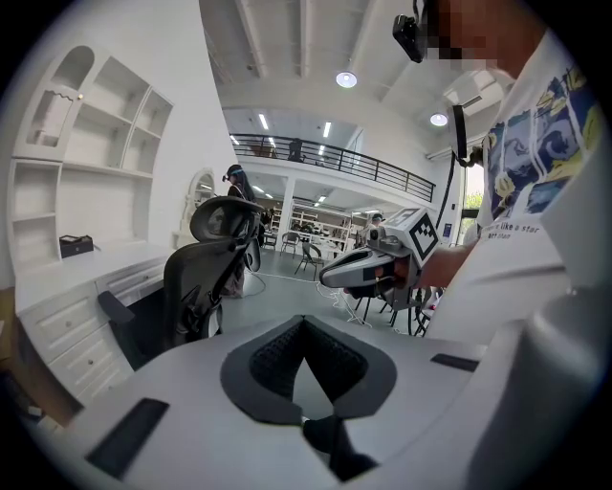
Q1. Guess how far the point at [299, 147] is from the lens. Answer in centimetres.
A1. 428.6 centimetres

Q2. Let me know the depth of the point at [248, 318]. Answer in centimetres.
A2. 143.2 centimetres

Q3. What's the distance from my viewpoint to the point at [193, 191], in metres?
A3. 1.448 metres

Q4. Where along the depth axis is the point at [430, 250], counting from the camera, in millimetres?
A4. 177 millimetres

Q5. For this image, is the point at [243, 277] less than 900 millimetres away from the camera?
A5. no

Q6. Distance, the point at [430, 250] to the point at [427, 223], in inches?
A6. 1.6 inches

